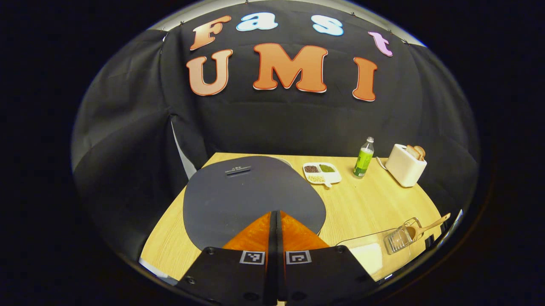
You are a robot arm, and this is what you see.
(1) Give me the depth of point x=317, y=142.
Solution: about 73.1 cm
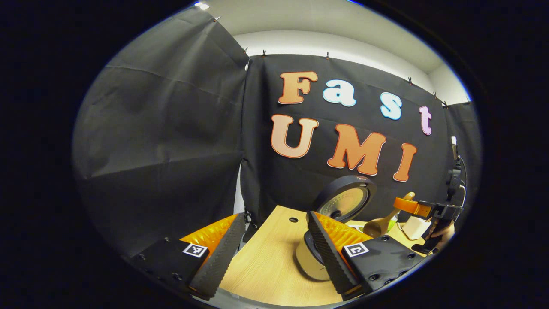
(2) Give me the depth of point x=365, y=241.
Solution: about 6.4 cm
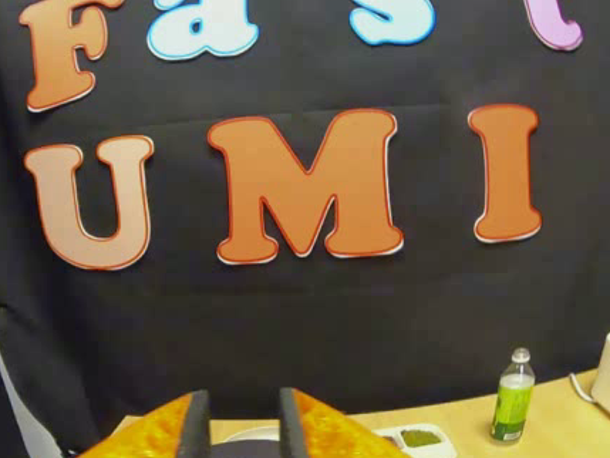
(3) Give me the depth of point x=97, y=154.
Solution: about 88.0 cm
